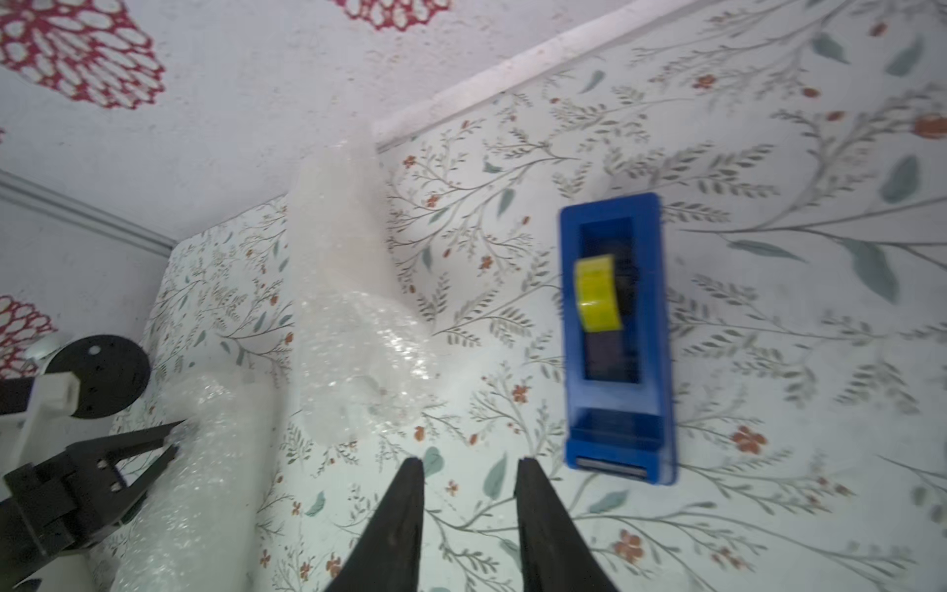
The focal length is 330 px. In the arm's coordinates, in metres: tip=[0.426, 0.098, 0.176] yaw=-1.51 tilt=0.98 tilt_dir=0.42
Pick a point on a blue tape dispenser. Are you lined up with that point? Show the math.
Blue tape dispenser: at (616, 350)
Spot straight below the gripper: (582, 464)
Error right in the picture ≈ 0.037 m
Error up in the picture ≈ 0.056 m
Picture right, in the arm's axes = (cos(yaw), sin(yaw)) = (cos(-1.51), sin(-1.51)) = (0.061, -0.998)
Picture up, in the arm's axes = (-sin(yaw), cos(yaw)) = (0.998, 0.061)
Move = error right × picture right + error up × picture up = 0.037 × (0.061, -0.998) + 0.056 × (0.998, 0.061) = (0.058, -0.034) m
New position = tip + move = (0.426, 0.098) + (0.058, -0.034) = (0.484, 0.064) m
Distance to move = √(0.058² + (-0.034)²) = 0.067 m
Lined up (within 0.02 m)? 0.067 ≥ 0.02, so no
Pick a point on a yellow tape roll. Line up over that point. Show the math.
Yellow tape roll: at (597, 301)
Spot straight below the gripper: (582, 464)
Error right in the picture ≈ 0.034 m
Error up in the picture ≈ 0.075 m
Picture right, in the arm's axes = (cos(yaw), sin(yaw)) = (cos(-1.51), sin(-1.51)) = (0.061, -0.998)
Picture up, in the arm's axes = (-sin(yaw), cos(yaw)) = (0.998, 0.061)
Move = error right × picture right + error up × picture up = 0.034 × (0.061, -0.998) + 0.075 × (0.998, 0.061) = (0.077, -0.029) m
New position = tip + move = (0.426, 0.098) + (0.077, -0.029) = (0.503, 0.069) m
Distance to move = √(0.077² + (-0.029)²) = 0.082 m
Lined up before moving (within 0.02 m)? 0.082 ≥ 0.02, so no
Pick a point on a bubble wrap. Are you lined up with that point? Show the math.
Bubble wrap: at (189, 551)
Spot straight below the gripper: (582, 464)
Error right in the picture ≈ -0.316 m
Error up in the picture ≈ -0.066 m
Picture right, in the arm's axes = (cos(yaw), sin(yaw)) = (cos(-1.51), sin(-1.51)) = (0.061, -0.998)
Picture up, in the arm's axes = (-sin(yaw), cos(yaw)) = (0.998, 0.061)
Move = error right × picture right + error up × picture up = -0.316 × (0.061, -0.998) + (-0.066) × (0.998, 0.061) = (-0.085, 0.311) m
New position = tip + move = (0.426, 0.098) + (-0.085, 0.311) = (0.341, 0.409) m
Distance to move = √((-0.085)² + 0.311²) = 0.322 m
Lined up (within 0.02 m)? 0.322 ≥ 0.02, so no
